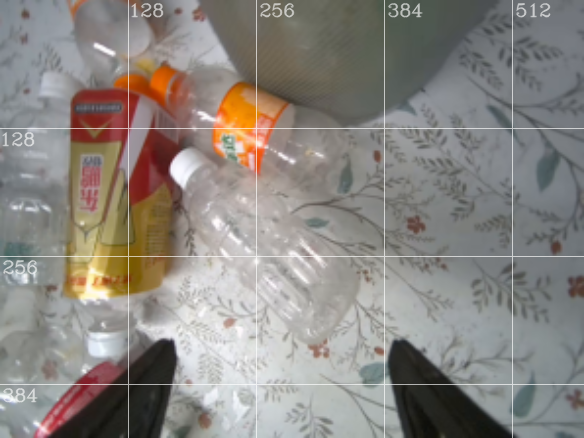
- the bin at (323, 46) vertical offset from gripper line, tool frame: 0.104 m up
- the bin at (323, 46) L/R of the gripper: right
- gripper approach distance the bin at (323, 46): 0.098 m
